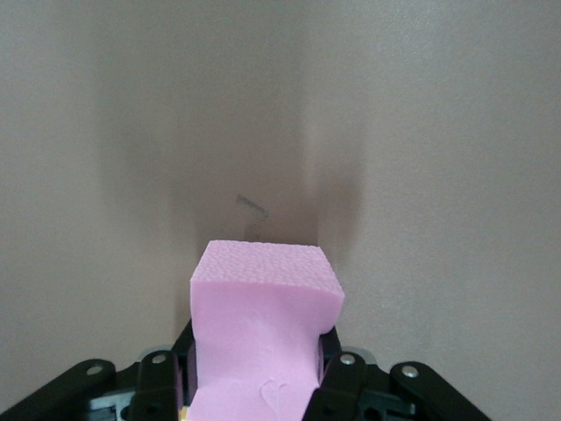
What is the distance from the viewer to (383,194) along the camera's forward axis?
182 millimetres

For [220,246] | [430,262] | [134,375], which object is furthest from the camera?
[430,262]

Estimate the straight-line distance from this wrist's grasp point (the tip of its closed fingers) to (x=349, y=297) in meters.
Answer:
0.058

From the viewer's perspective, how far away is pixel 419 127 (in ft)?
0.572

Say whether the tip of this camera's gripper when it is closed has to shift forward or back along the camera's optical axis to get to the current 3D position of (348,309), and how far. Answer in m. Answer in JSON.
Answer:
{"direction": "forward", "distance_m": 0.030}

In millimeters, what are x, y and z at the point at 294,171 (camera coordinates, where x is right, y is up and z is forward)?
(6, 23, 184)

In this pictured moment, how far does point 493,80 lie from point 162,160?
17.8 centimetres

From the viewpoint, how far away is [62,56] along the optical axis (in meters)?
0.185

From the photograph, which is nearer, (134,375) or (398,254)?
(134,375)

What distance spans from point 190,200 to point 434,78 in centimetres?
14.4

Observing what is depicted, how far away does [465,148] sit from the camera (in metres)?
0.174

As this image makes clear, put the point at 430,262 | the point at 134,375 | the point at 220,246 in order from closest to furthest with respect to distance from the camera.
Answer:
the point at 134,375, the point at 220,246, the point at 430,262

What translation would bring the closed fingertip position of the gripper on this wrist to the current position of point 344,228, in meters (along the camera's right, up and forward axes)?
(0.044, 0.054, 0.022)

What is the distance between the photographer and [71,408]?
0.094 metres

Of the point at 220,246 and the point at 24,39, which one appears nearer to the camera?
the point at 220,246

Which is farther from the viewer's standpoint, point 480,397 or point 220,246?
point 480,397

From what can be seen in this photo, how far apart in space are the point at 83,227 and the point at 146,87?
0.091 m

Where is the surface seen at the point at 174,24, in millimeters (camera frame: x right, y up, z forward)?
(-57, 100, 177)

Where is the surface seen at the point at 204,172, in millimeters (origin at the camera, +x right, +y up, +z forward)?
(-44, 23, 189)

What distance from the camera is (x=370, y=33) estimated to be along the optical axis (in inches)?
6.67

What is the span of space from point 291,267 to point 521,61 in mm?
151

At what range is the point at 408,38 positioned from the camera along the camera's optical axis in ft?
0.551

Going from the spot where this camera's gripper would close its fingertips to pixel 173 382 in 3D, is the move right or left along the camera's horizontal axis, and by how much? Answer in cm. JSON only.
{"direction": "left", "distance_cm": 2.2}

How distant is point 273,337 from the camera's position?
128 mm

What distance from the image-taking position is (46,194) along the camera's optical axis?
0.655 ft

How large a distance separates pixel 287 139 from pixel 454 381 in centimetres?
16.8

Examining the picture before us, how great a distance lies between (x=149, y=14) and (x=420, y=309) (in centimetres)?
21.7
